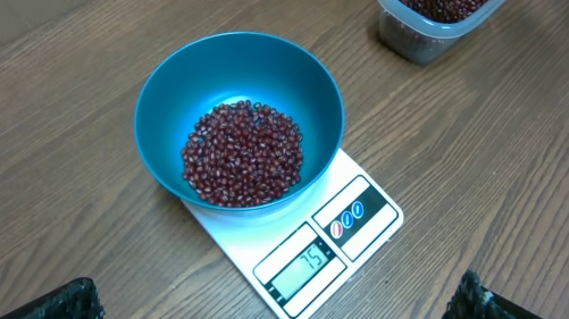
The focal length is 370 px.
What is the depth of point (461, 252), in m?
0.35
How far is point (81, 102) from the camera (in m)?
0.42
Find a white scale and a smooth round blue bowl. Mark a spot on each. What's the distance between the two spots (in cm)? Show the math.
White scale: pixel (298, 245), depth: about 33.2 cm
Smooth round blue bowl: pixel (235, 66), depth: about 35.7 cm
Difference across the image: about 17.8 cm
Depth difference = 35.7 - 33.2 = 2.5 cm
Distance = sqrt(difference across the image^2 + depth difference^2) = sqrt(17.8^2 + 2.5^2) = 18.0 cm
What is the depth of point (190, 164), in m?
0.33
